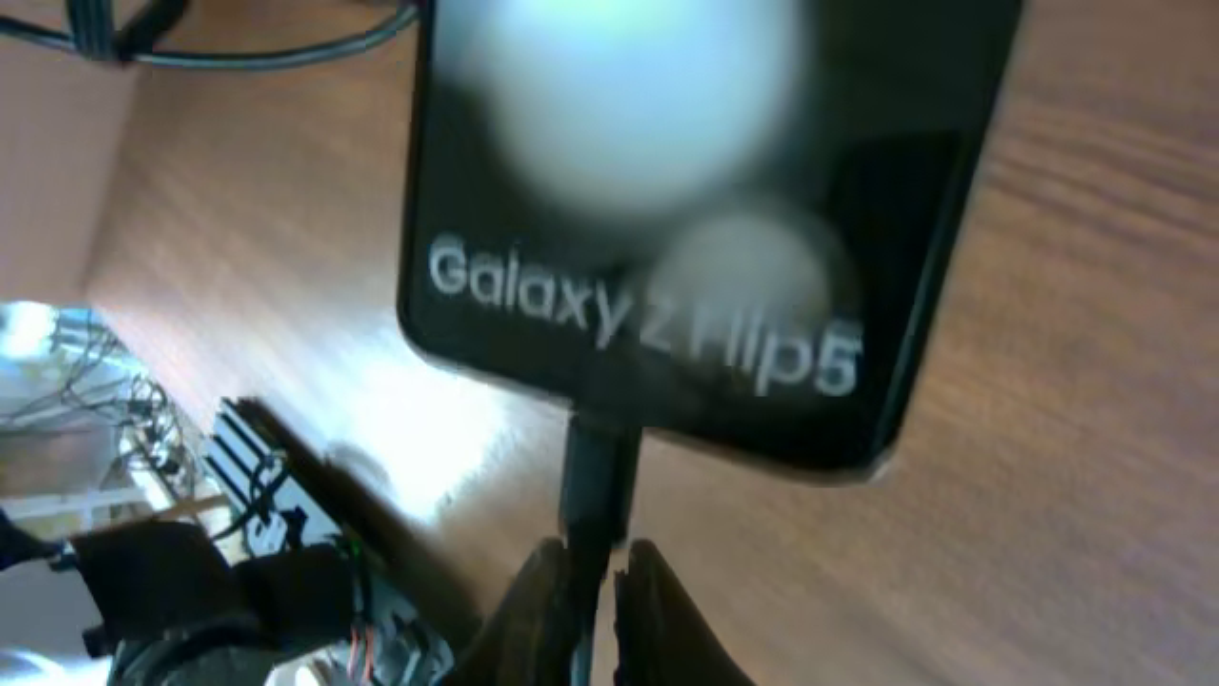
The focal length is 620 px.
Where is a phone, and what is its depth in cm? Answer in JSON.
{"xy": [665, 210], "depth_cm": 7.2}
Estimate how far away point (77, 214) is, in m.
0.665
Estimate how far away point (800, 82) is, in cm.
6.5
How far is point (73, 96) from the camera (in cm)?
62.0
